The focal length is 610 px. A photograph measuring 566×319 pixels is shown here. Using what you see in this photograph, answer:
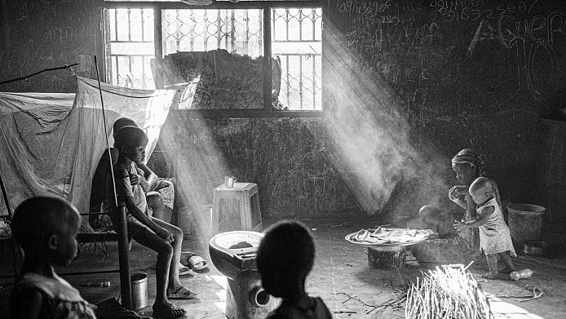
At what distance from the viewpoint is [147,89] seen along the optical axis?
7.93 meters

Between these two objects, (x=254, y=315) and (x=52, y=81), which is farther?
(x=52, y=81)

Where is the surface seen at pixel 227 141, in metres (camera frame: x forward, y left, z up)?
(8.79, 0.79, 0.26)

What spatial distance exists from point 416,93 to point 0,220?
5.59 metres

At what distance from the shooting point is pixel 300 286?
7.78ft

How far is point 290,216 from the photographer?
8.92 m

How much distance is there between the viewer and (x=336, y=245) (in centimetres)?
758

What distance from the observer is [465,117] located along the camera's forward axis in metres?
8.67

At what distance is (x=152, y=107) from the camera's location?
7.20 m

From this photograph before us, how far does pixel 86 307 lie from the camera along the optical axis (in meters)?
2.59

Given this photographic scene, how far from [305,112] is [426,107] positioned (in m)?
1.74

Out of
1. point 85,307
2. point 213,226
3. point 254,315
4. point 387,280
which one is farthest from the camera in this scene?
point 213,226

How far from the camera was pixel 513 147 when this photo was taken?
865cm

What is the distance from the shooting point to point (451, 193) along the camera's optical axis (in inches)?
261

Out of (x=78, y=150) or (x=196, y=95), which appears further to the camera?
(x=196, y=95)

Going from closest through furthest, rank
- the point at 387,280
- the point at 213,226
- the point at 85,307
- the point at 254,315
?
1. the point at 85,307
2. the point at 254,315
3. the point at 387,280
4. the point at 213,226

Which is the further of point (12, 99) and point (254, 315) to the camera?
point (12, 99)

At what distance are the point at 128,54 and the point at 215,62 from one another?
4.04ft

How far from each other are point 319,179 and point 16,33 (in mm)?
4678

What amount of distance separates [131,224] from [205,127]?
11.6 feet

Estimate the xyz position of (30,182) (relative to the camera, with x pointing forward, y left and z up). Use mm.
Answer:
(6630, 2685, -241)

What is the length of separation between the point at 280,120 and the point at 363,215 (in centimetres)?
183

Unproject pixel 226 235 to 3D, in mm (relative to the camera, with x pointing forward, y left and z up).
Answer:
(5438, 499, -670)
